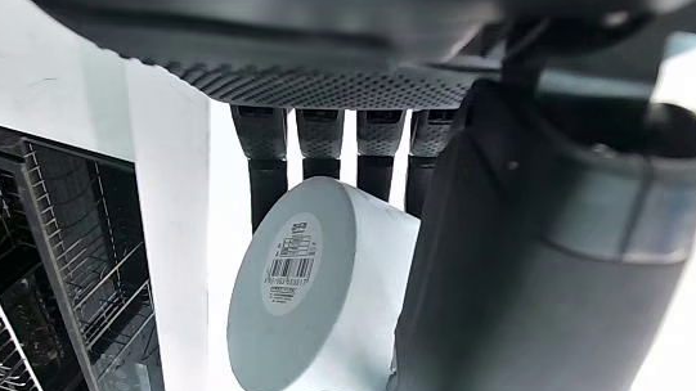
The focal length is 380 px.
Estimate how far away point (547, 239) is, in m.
0.042
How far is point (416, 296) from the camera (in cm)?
6.4
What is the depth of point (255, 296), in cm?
12.0
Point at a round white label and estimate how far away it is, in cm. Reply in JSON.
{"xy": [296, 252], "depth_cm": 11.2}
